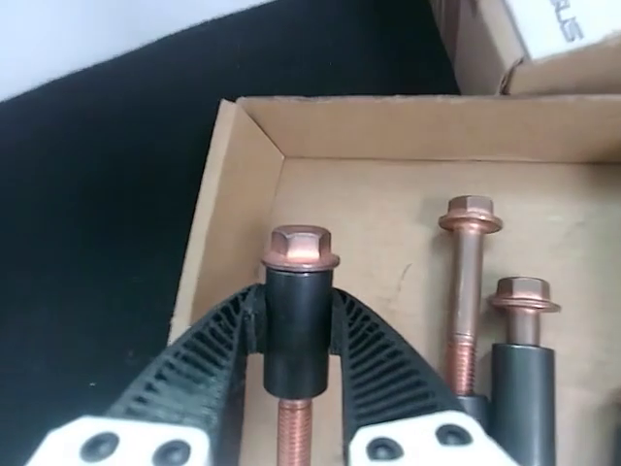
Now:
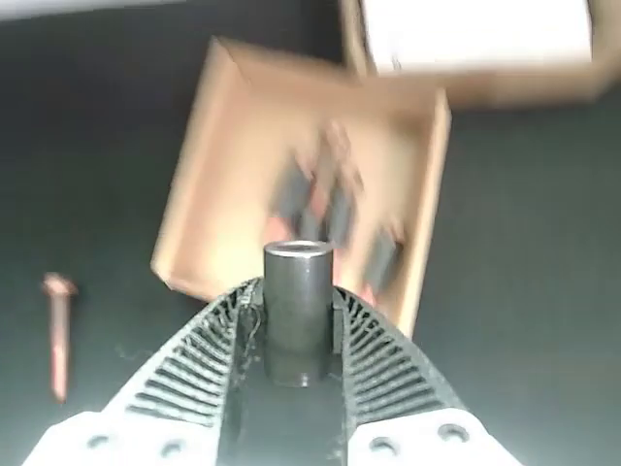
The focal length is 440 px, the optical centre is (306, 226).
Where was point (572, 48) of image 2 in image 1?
out of view
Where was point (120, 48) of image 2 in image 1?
[120, 96]
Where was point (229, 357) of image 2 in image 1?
on the gripper
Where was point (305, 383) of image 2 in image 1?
moved
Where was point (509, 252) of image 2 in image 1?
out of view
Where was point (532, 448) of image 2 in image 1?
out of view
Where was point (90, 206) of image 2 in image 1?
[87, 371]
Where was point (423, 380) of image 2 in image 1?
on the gripper
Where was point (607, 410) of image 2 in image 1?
out of view
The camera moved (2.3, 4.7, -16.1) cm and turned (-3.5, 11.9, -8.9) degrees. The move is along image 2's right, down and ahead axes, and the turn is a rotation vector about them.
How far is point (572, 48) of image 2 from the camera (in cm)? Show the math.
Same point in image 1: out of view, so can't triangulate
Estimated depth ~ 30.3 cm
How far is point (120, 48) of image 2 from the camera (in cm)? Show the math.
Same point in image 1: (120, 96)
Lens distortion: small
With the camera's turn undone = (120, 96) rotated by (3.5, -11.9, 8.9) degrees = (23, 10)
Shift in x = 23 - 120 = -97 px
Pixels from centre = 23 - 306 = -283 px
Depth = (focal length * move right - pixels from centre * move ahead) / shift = (440 * 2.3 - (-283) * (-16.1)) / (-97) = (1012 - 4556.3) / (-97) = -3544.3 / (-97) = 36.5 cm
